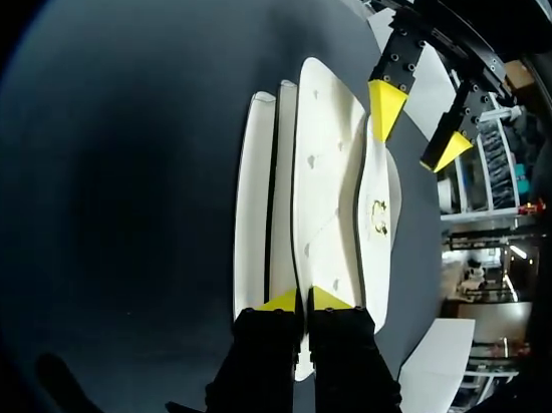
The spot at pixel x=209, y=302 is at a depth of 13 cm.
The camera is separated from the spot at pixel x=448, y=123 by 11 cm.
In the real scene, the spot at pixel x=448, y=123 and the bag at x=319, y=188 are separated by 11 cm, point to point.
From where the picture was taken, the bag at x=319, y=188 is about 13 cm away.
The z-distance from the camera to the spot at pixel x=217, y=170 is 14 cm.
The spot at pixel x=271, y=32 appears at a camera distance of 18 cm.
